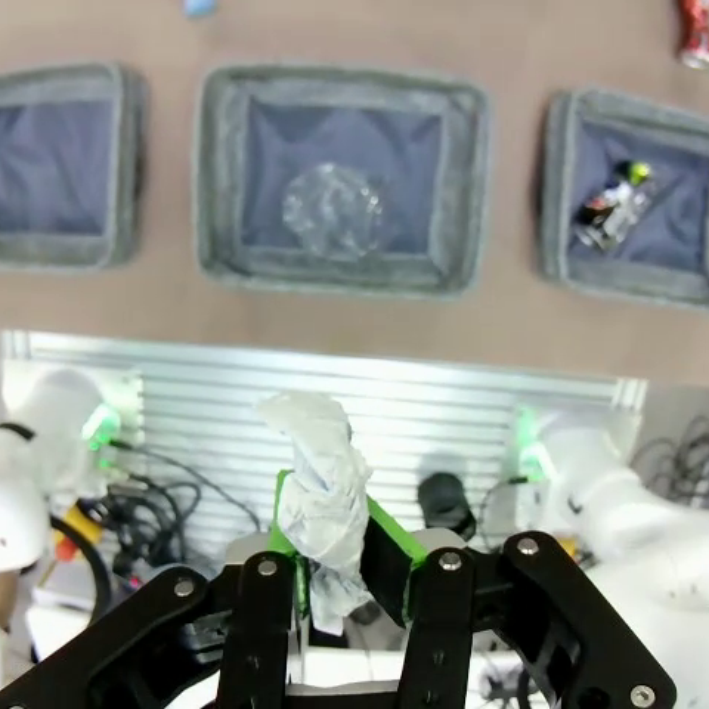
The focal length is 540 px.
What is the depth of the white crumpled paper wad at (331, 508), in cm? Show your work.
True size ~ 2.1 cm
Endpoints: (274, 517), (366, 503)
Size in the image = sqrt((366 - 274)**2 + (517 - 503)**2) = 93 px
Depth = focal length * true size / size in the image = 540 * 2.1 / 93 = 12.2 cm
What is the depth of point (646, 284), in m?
0.567
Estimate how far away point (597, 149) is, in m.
0.526
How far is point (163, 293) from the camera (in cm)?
61.6
